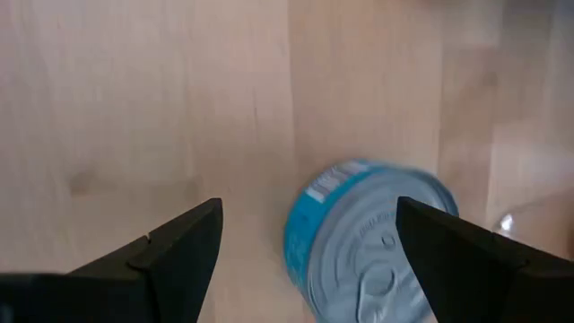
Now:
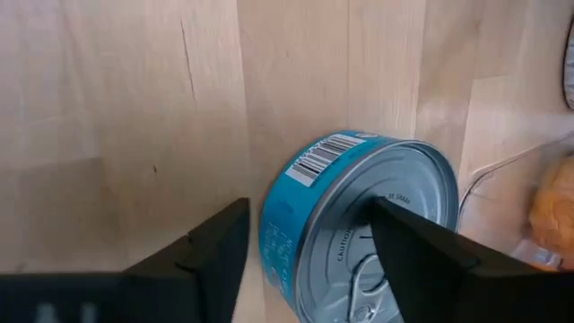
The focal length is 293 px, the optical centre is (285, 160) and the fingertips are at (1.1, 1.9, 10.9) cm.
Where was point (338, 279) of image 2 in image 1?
[347, 281]
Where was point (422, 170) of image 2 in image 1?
[425, 194]
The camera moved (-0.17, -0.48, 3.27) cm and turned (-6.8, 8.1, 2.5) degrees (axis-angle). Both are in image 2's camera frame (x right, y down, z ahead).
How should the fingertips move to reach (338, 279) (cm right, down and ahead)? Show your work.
Same point in image 1: (347, 281)
Lens distortion: small
Corrected for the turn = (347, 281) rotated by (6.8, -8.1, -2.5) degrees = (307, 238)
Parallax in y = 238 - 279 = -41 px
Pixels from centre = 238 - 160 = 78 px
Depth = (focal length * move down - pixels from centre * move ahead) / parallax = (293 * (-0.48) - 78 * 3.27) / (-41) = (-140.64 - 255.06) / (-41) = -395.7 / (-41) = 9.7 cm
Right of the camera = (x - centre x) * depth / focal length = (338 - 285) * 9.7 / 293 = 1.8 cm
Down from the camera = (y - centre y) * depth / focal length = (279 - 160) * 9.7 / 293 = 3.9 cm
From the fingertips = (right, down, depth) - fingertips = (1.8, 3.9, 9.7) - (1.1, 1.9, 10.9) = (0.7, 2.0, -1.2) cm
Between the fingers? maybe
